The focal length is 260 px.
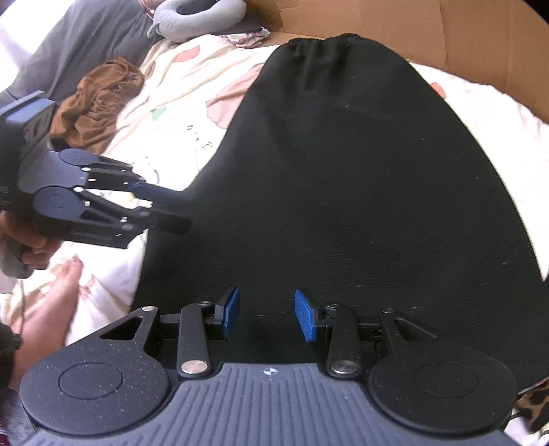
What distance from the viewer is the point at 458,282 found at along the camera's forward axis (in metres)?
0.147

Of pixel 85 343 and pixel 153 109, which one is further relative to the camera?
pixel 153 109

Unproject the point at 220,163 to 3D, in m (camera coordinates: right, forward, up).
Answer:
(-0.059, 0.274, 0.079)

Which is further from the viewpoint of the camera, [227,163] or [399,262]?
[227,163]

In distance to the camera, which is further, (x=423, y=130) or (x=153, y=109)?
(x=153, y=109)

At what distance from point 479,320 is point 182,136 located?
44.1 cm

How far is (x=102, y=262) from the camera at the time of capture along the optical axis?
0.281 metres

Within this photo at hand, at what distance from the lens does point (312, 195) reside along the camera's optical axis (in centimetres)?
22.4

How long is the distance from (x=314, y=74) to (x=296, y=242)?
0.262 m

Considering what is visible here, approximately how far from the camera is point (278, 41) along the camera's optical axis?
563 millimetres

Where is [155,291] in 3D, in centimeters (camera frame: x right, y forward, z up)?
(-11.0, 21.8, -5.5)

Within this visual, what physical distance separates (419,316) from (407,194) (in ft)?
0.342

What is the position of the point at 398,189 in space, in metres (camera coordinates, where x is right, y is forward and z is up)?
(0.111, 0.201, 0.039)

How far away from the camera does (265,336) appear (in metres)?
0.175

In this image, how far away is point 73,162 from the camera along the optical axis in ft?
0.586

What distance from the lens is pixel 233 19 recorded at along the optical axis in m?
0.525

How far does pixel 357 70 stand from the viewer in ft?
0.959

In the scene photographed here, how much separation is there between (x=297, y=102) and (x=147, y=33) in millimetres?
627

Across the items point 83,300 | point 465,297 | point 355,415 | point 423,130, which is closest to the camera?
point 355,415

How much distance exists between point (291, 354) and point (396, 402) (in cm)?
12.6

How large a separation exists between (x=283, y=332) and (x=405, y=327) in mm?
111

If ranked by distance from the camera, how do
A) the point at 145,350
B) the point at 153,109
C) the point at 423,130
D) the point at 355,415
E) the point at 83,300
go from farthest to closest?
the point at 153,109 > the point at 83,300 > the point at 423,130 > the point at 145,350 > the point at 355,415

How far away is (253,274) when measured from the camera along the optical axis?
20.1cm
